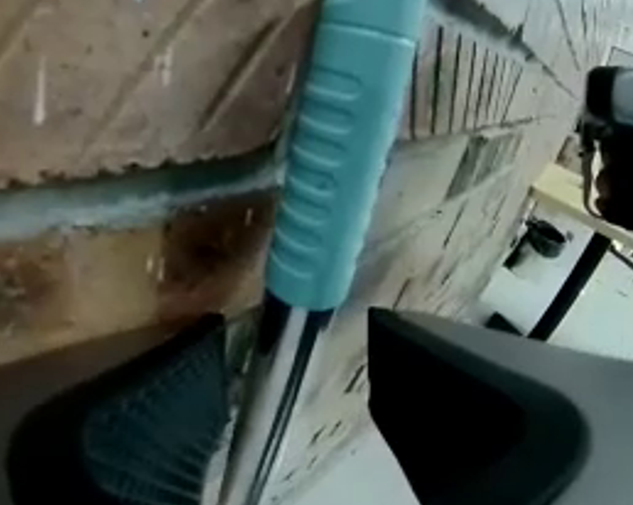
Say the depth of the surface at (334, 427). Use cm.
~49 centimetres.
The spot at pixel (349, 106) — depth in cm?
~7 centimetres.
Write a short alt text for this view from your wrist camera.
A teal ribbed handle on a shiny shaft in front of a brick wall, with two dark gripper jaws below.
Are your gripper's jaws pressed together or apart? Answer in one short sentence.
The two jaws are apart, with a gap between them.
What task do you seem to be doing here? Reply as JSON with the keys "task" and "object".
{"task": "grasping or holding a long-handled item beside a brick wall", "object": "teal ribbed handle with a shiny shaft"}
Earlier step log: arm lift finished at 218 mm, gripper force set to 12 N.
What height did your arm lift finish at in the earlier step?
218 mm
Please report the distance between the lens and the surface at (540, 23). Use cm.
~23 centimetres.
Calculate the distance from the spot at pixel (349, 106) to the surface at (474, 99). Use cm.
~15 centimetres.
